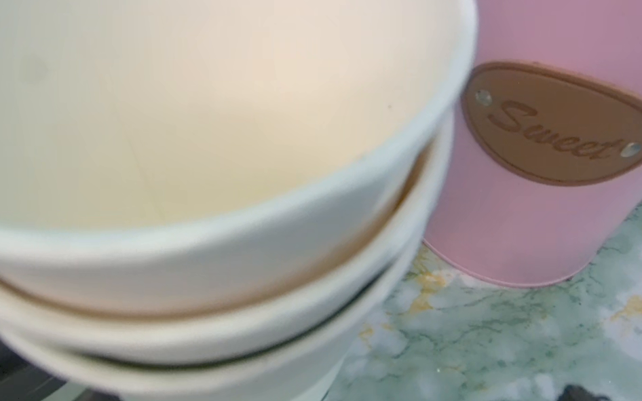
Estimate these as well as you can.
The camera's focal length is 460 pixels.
From the camera, how far is the pink tin at pixel 632,37? (in inches)
4 inches.
distance from camera to pixel 453,80? (in inches)
2 inches.
Work out how far pixel 620,81 is from the camera's viewpoint. (in inches)
4 inches.
